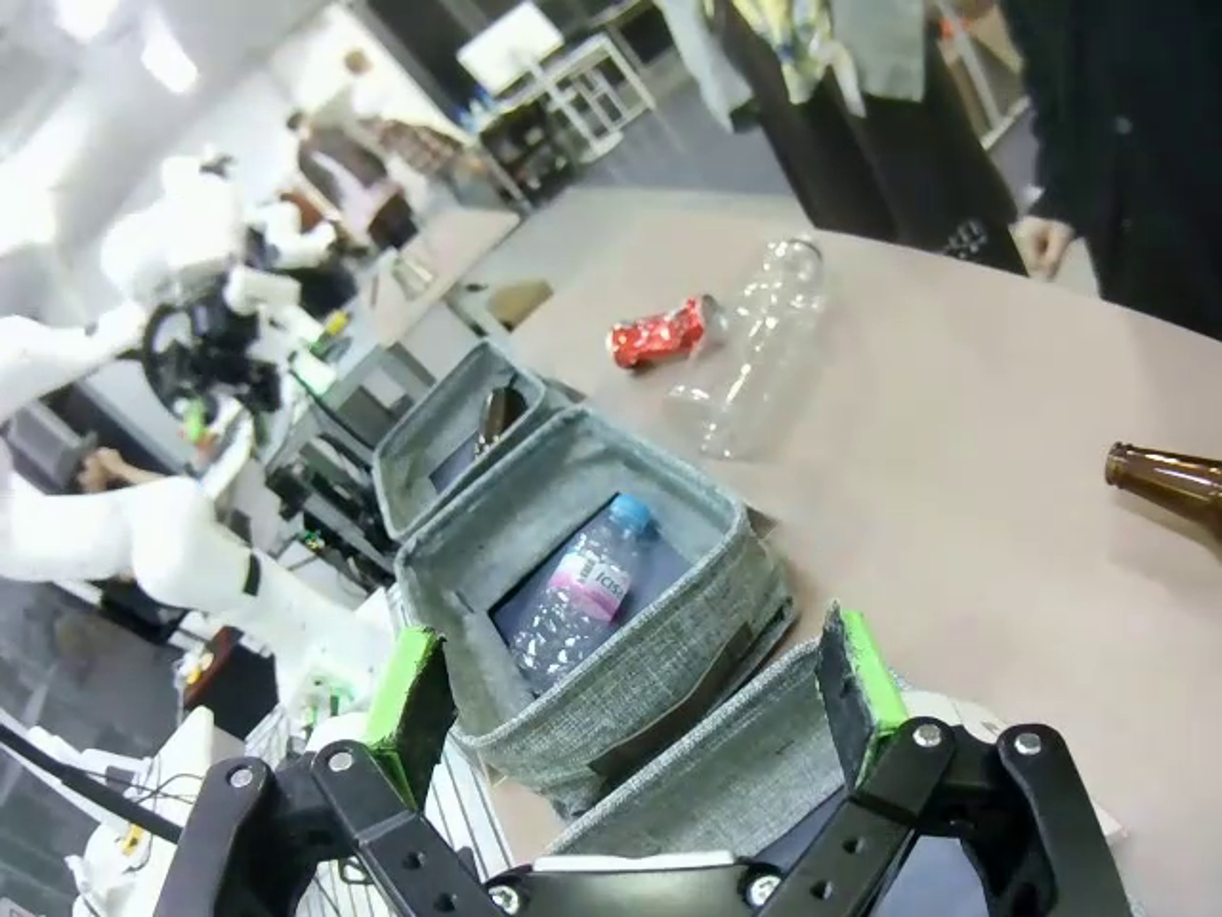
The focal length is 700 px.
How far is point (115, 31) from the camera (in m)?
2.91
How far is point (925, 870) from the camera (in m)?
0.28
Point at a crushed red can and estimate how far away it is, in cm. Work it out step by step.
Position in the image: (652, 339)
Endpoints: (611, 353), (721, 314)
Apparent size = √((721 − 611)² + (353 − 314)²) = 117 px
Real size ≈ 12.6 cm
Depth = focal length × real size / apparent size = 700 × 12.6 / 117 = 75.4 cm
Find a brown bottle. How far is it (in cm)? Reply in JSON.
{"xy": [1177, 482], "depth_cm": 28.1}
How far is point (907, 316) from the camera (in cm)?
54.7
